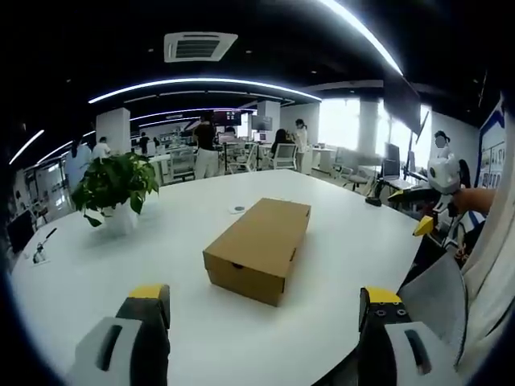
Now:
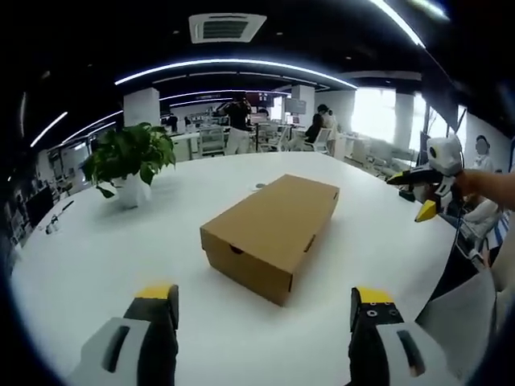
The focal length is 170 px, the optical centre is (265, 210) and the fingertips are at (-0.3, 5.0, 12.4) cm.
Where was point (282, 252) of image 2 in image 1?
[273, 263]
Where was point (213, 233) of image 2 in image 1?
[215, 255]
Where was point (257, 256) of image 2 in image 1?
[255, 268]
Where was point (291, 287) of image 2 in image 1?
[284, 289]
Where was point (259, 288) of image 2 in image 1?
[255, 294]
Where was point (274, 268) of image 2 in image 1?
[270, 276]
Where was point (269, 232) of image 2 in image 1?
[260, 250]
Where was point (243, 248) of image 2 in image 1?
[242, 263]
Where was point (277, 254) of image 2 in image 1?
[270, 265]
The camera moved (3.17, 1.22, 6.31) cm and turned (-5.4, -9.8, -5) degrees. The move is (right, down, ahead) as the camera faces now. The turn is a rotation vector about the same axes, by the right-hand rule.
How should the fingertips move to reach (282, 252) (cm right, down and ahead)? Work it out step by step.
In image 1: (273, 263)
Lens distortion: small
With the camera's turn undone = (273, 263) rotated by (5.4, 9.8, 5) degrees = (298, 249)
Parallax in x = 298 - 282 = 16 px
Pixels from centre = 298 - 265 = 33 px
Depth = (focal length * move right - pixels from centre * move ahead) / parallax = (170 * 3.17 - 33 * 6.31) / 16 = (538.9 - 208.23) / 16 = 330.67 / 16 = 20.7 cm
Right of the camera ~ 2.1 cm
Down from the camera ~ 5.3 cm
Offset = (right, down, depth) - fingertips = (2.1, 5.3, 20.7) - (-0.3, 5.0, 12.4) = (2.4, 0.3, 8.3) cm
Is that point where the fingertips would close? no
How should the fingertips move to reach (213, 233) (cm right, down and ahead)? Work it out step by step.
In image 1: (215, 255)
Lens distortion: small
With the camera's turn undone = (215, 255) rotated by (5.4, 9.8, 5) degrees = (243, 234)
Parallax in x = 243 - 213 = 30 px
Pixels from centre = 243 - 265 = -22 px
Depth = (focal length * move right - pixels from centre * move ahead) / parallax = (170 * 3.17 - (-22) * 6.31) / 30 = (538.9 - (-138.82)) / 30 = 677.72 / 30 = 22.6 cm
Right of the camera ~ -7.2 cm
Down from the camera ~ 3.3 cm
Offset = (right, down, depth) - fingertips = (-7.2, 3.3, 22.6) - (-0.3, 5.0, 12.4) = (-6.9, -1.7, 10.2) cm
Is that point where the fingertips would close? no
